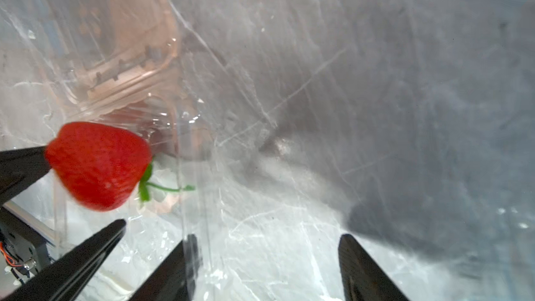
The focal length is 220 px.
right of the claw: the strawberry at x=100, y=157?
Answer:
no
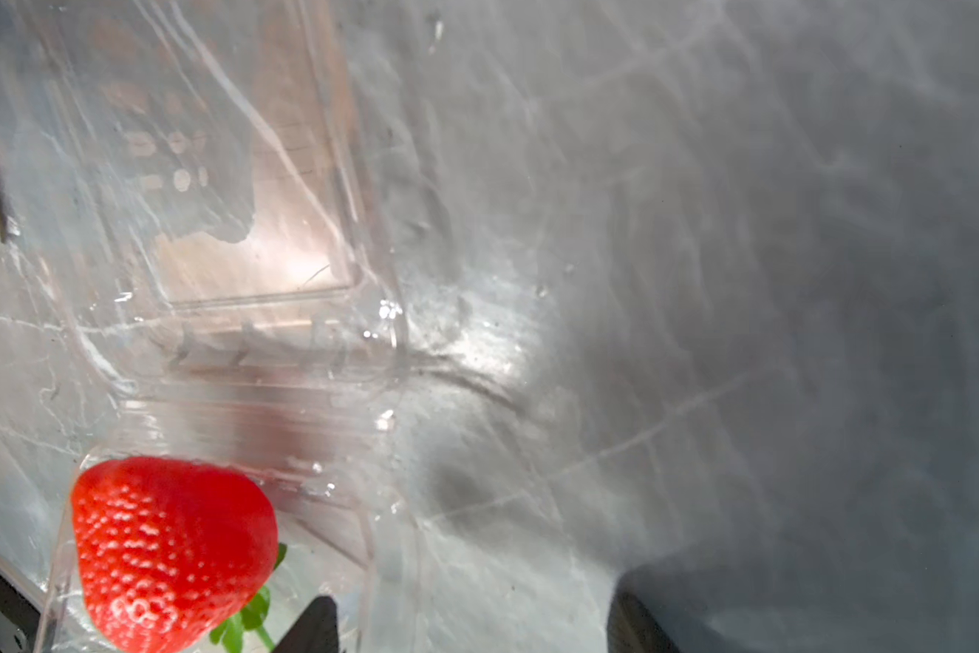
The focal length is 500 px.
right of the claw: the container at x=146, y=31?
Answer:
no
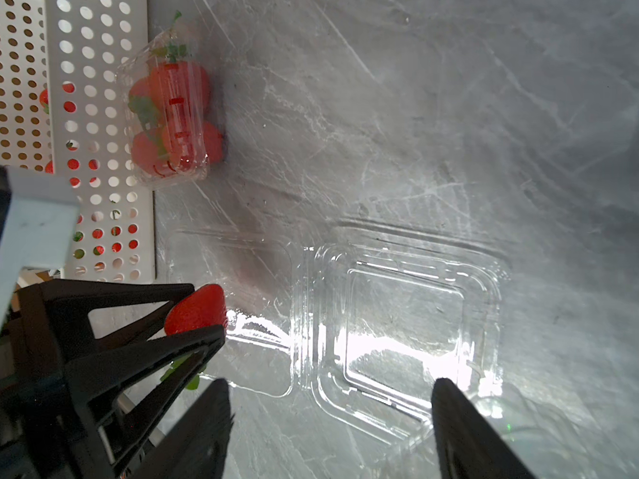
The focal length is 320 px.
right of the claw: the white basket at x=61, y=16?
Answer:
no
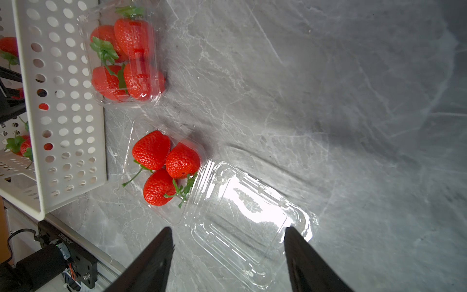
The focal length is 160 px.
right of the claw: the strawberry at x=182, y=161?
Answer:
no
